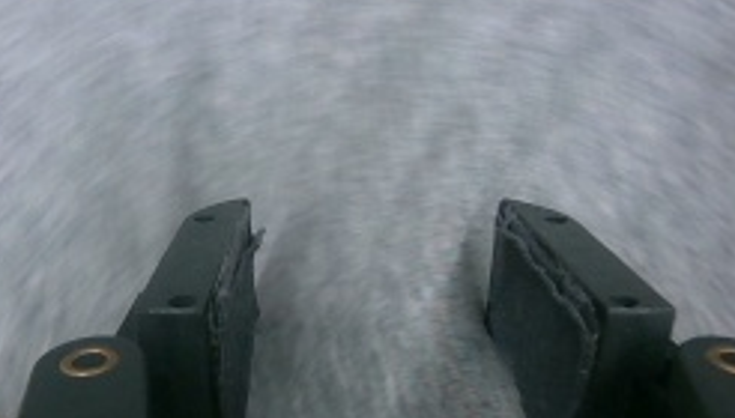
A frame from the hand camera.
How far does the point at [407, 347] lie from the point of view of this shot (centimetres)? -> approx. 13.6 centimetres
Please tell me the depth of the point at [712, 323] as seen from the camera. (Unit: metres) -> approx. 0.156 metres
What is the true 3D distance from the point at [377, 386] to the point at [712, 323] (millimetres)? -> approx. 83 millimetres
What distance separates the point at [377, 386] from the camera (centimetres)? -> approx. 13.3 centimetres
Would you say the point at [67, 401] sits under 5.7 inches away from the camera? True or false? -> true
